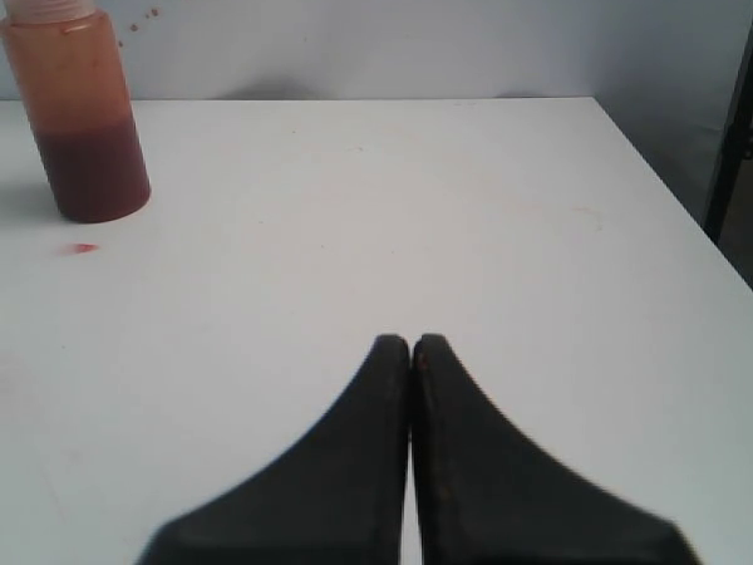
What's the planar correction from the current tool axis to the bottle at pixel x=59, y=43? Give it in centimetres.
Left: 20.5 centimetres; up: 5.1 centimetres
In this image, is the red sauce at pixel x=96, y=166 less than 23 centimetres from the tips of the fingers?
No
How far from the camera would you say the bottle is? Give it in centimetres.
37.9 centimetres
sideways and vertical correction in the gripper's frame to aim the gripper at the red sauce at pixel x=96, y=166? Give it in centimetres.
Left: 20.6 centimetres; down: 3.0 centimetres
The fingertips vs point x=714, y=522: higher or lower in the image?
Higher
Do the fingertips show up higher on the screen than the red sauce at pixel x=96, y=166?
No
